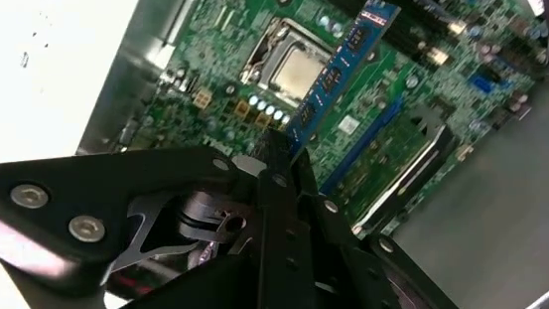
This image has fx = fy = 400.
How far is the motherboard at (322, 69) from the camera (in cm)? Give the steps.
Real size ≈ 25.3 cm
Edge pixels: (185, 21), (491, 130)
Apparent size = sqrt((491 - 185)^2 + (130 - 21)^2) = 325 px
Depth = focal length * real size / apparent size = 400 * 25.3 / 325 = 31.1 cm
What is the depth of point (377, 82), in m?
0.297
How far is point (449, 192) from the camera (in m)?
0.329
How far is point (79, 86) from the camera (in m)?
0.156
